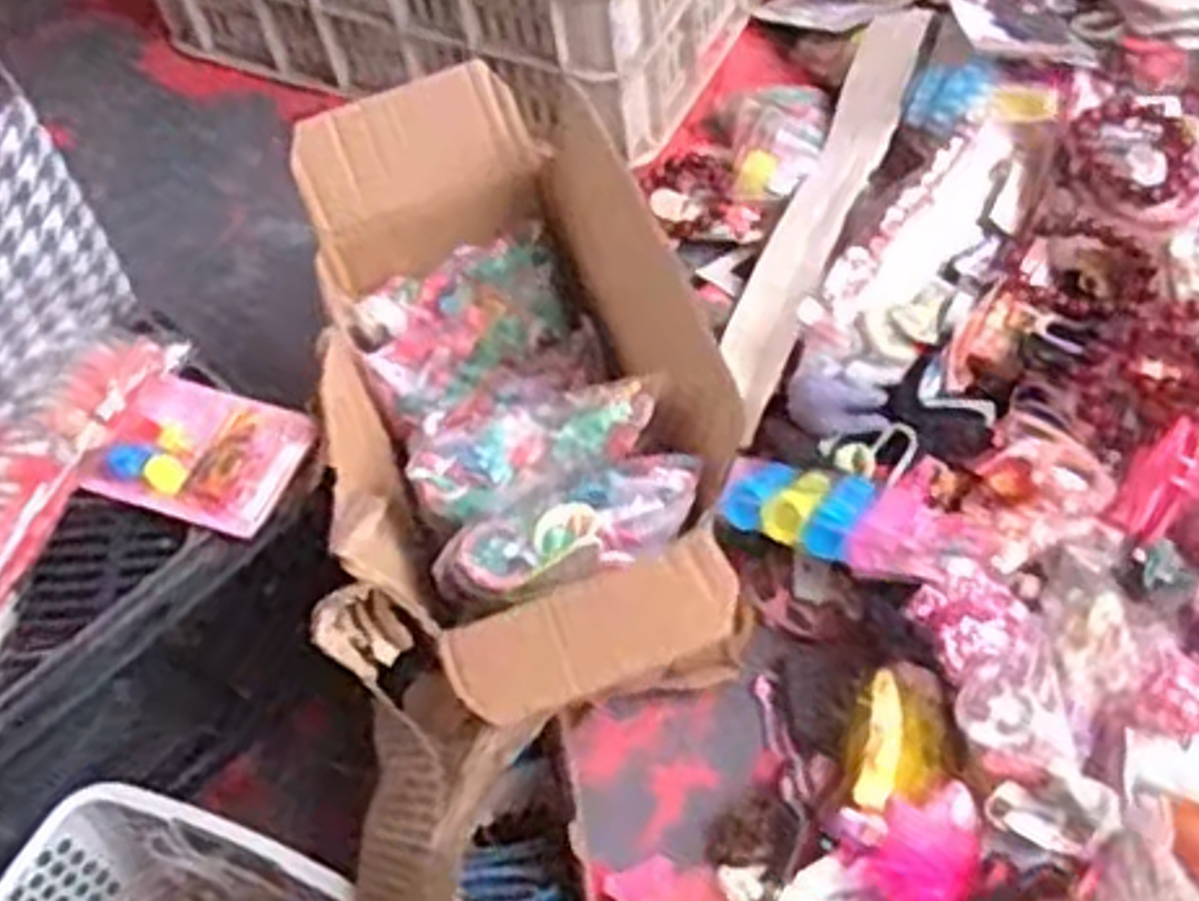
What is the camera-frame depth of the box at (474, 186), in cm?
82.5
